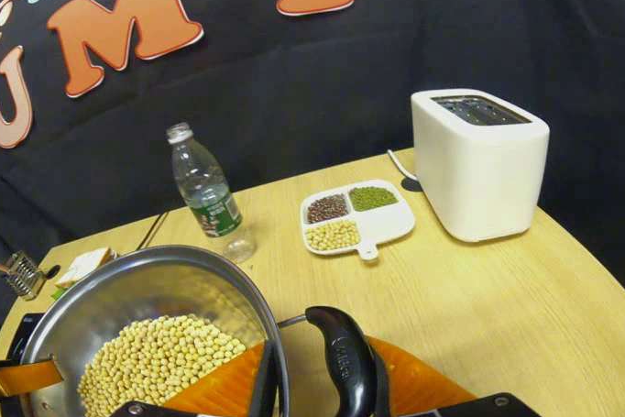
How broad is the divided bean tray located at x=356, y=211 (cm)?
approximately 15.8 cm
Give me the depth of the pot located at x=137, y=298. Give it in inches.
approximately 8.5 in
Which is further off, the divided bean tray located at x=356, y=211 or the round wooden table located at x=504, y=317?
the divided bean tray
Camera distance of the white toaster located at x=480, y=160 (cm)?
approximately 25.7 cm
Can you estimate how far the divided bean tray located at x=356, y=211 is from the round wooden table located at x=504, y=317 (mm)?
approximately 260 mm
